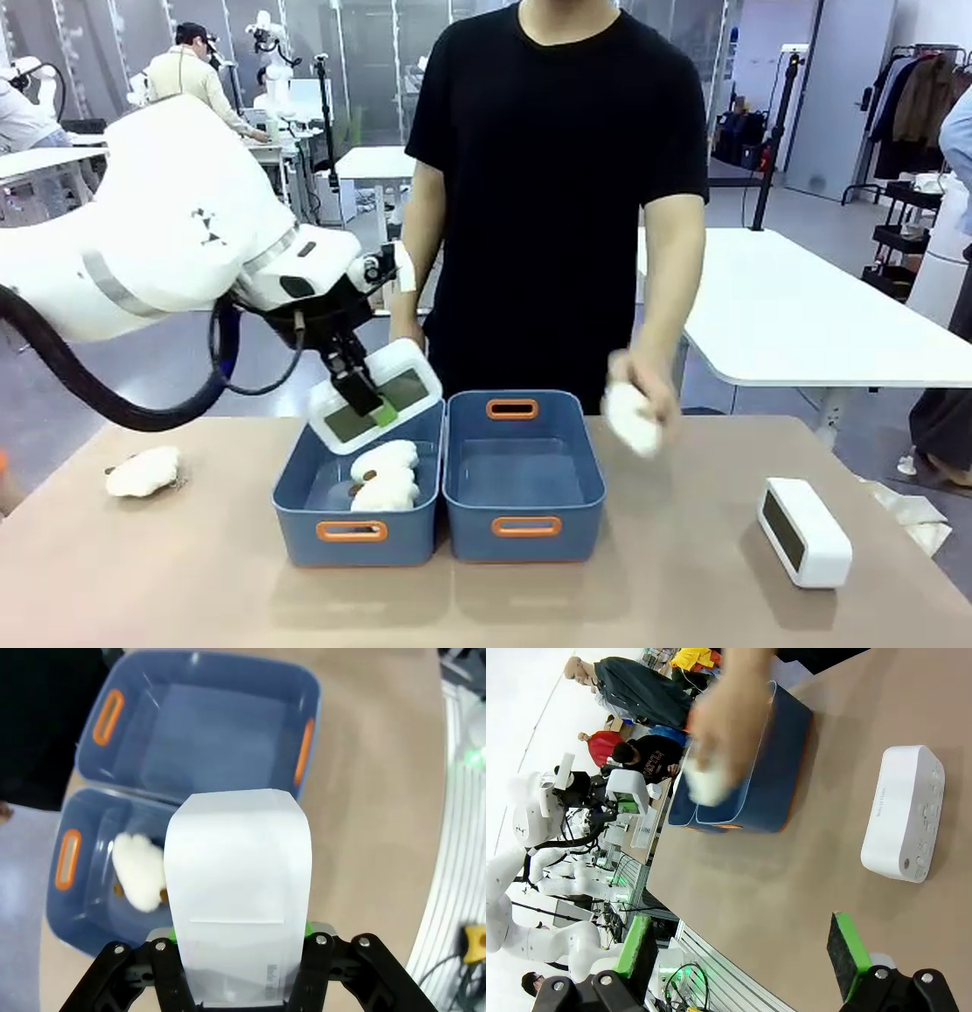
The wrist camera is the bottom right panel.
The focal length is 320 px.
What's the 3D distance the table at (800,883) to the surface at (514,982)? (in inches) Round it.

Close to 164 inches.

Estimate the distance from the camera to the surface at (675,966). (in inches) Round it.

That's 40 inches.

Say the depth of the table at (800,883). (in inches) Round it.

It's roughly 18 inches from the lens.

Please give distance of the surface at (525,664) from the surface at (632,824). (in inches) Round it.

Estimated: 137 inches.

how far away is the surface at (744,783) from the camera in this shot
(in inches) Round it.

I'd say 28 inches.

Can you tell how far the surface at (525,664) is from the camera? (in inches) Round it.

Maybe 143 inches.

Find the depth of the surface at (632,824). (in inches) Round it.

106 inches from the camera.

